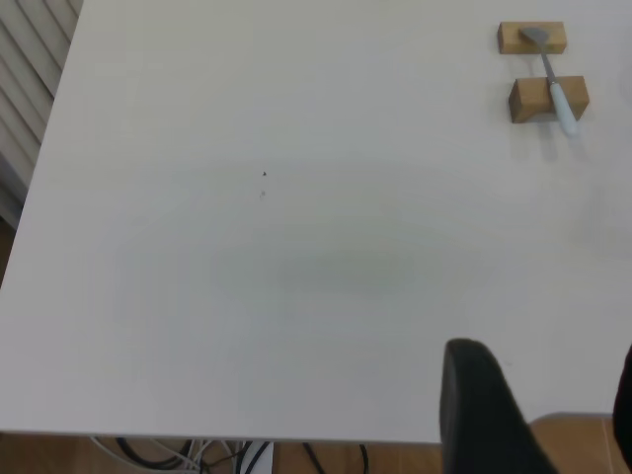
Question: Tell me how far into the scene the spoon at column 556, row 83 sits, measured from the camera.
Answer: 545 millimetres

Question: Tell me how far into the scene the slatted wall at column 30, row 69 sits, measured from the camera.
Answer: 802 millimetres

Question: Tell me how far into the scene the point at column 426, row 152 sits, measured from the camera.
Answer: 561 millimetres

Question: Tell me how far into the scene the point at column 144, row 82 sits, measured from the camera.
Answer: 614 millimetres

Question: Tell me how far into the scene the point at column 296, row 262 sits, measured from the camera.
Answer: 518 millimetres

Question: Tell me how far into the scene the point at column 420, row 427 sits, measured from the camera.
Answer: 452 millimetres

